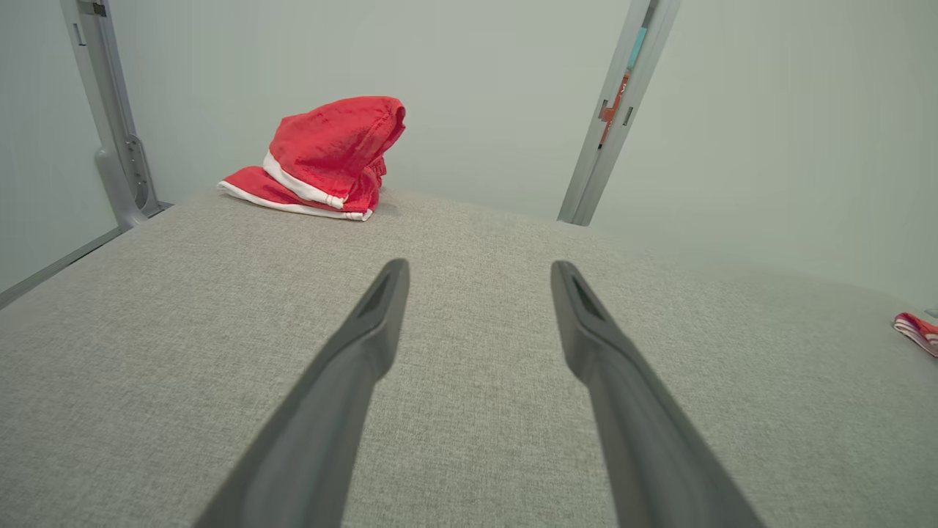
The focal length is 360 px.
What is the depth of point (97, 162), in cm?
65.9
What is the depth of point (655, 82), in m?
0.65
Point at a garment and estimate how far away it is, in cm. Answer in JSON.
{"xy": [317, 178], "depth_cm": 36.6}
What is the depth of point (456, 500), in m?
0.18
